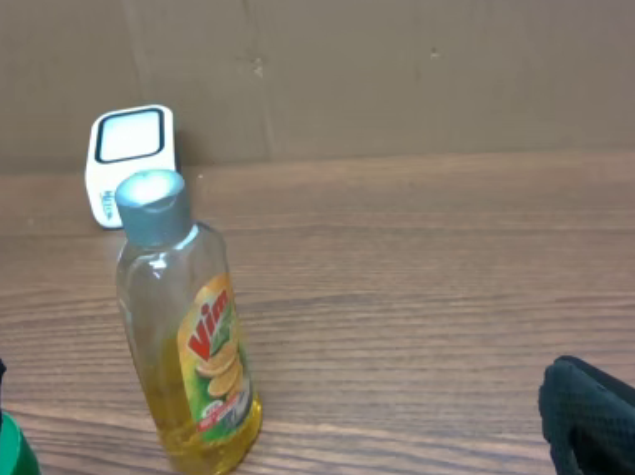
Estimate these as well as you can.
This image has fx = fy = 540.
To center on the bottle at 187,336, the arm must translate left.
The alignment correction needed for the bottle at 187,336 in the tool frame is 45 millimeters to the left and 94 millimeters down.
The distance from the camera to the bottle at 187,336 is 246 millimeters.
